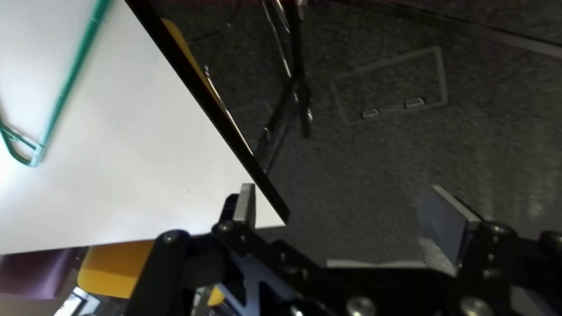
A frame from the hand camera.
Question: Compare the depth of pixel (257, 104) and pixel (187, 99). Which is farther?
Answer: Pixel (257, 104)

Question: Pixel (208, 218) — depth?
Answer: 43.9 centimeters

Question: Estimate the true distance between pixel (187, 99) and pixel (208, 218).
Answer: 20.4 centimeters

